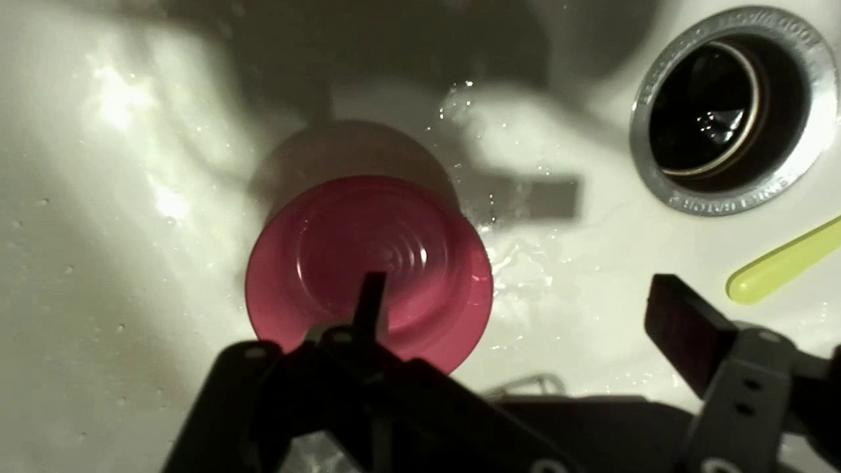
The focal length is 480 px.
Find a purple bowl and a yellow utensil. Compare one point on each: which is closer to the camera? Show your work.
Purple bowl: at (414, 276), depth ~ 25.4 cm
Yellow utensil: at (788, 263), depth ~ 28.5 cm
Compare the depths: 25.4 < 28.5
Closer to the camera: purple bowl
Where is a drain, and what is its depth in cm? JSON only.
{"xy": [696, 196], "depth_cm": 28.0}
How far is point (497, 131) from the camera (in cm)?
26.1
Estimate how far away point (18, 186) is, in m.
0.22
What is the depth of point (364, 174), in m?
0.26
